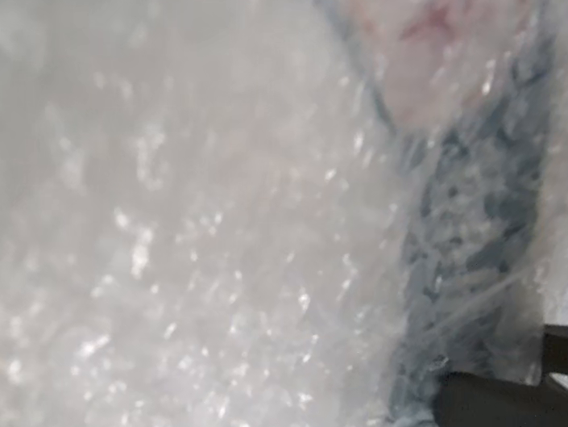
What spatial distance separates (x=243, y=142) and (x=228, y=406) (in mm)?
41

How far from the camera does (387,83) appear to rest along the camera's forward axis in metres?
0.10

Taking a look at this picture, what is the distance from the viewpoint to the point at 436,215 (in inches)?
4.95

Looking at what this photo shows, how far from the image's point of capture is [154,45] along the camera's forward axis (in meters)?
0.07

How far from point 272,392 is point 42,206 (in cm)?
5.7

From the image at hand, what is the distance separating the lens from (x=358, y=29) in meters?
0.09

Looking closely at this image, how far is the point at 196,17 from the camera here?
7.1cm

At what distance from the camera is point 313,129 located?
9.1 centimetres

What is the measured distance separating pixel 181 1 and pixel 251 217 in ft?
0.10

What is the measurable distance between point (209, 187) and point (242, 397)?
3.6 cm

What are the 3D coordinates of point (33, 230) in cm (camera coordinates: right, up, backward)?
(-2.9, -0.2, -5.8)

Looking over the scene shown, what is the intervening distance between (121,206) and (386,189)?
0.189 ft

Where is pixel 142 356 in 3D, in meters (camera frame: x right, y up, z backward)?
(-0.020, -0.019, -0.072)

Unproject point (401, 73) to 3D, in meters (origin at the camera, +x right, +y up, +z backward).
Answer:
(0.019, 0.021, -0.104)

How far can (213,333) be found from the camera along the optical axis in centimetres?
8.3

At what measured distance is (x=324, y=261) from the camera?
0.328 feet

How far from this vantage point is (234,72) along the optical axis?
0.08 m

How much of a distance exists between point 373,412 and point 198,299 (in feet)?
0.23
